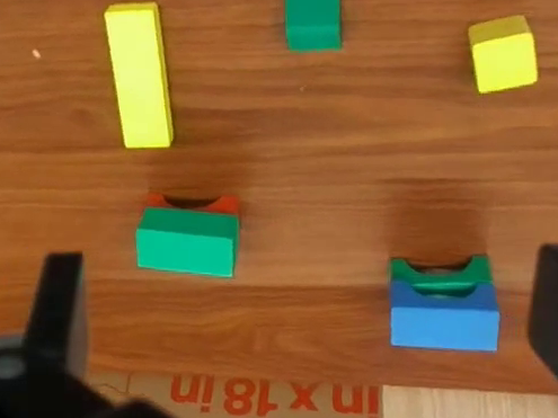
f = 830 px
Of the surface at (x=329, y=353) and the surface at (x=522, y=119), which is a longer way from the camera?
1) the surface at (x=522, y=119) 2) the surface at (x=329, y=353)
2
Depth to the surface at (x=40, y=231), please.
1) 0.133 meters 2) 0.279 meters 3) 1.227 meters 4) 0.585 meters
4
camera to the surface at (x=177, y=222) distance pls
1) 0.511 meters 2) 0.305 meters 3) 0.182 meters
1
